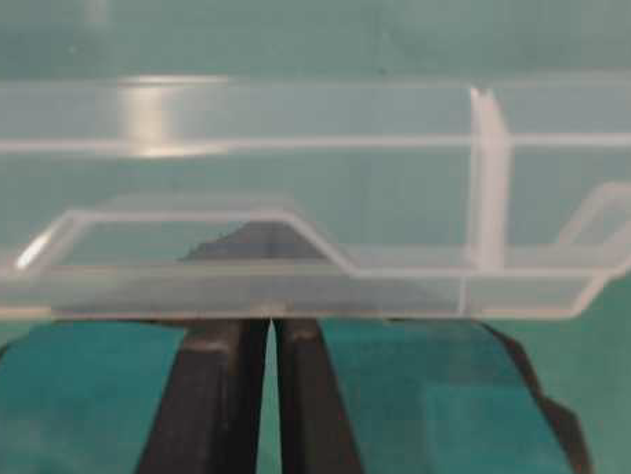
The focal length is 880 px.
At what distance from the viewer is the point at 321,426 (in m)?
0.077

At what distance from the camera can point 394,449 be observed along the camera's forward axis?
0.073 metres

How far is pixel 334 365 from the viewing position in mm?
86

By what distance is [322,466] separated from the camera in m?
0.072

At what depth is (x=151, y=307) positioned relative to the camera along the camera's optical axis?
10.6 cm

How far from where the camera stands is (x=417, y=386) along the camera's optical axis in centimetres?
8.2

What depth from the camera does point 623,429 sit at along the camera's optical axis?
1.264ft

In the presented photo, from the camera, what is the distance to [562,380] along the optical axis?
0.371 meters

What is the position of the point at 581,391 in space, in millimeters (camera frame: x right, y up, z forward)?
(110, -64, 375)

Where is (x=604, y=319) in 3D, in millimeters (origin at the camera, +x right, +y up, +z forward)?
(115, -33, 361)

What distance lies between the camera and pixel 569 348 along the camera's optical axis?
0.365 metres
